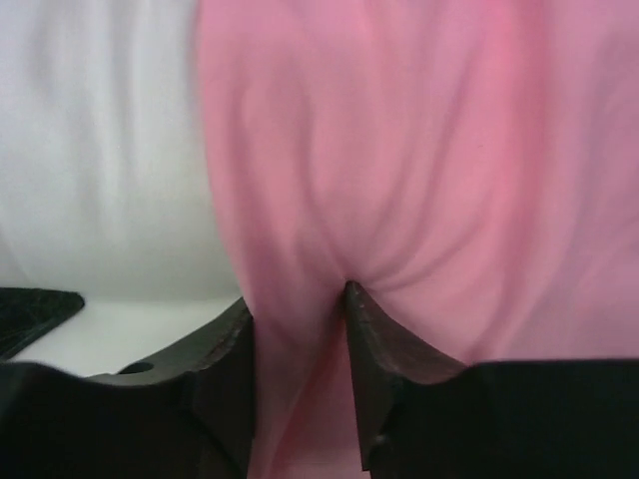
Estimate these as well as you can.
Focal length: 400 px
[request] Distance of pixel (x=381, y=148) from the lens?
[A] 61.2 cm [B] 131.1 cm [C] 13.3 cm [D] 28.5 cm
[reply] C
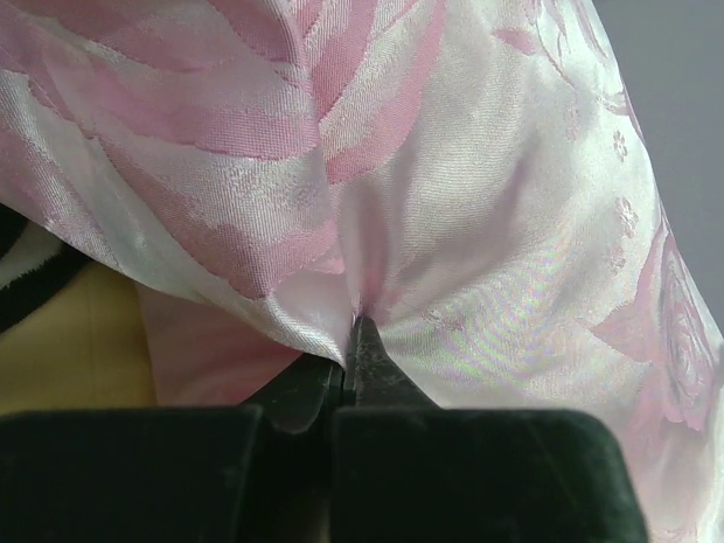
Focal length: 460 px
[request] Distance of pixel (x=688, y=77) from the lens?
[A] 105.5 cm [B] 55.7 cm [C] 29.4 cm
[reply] B
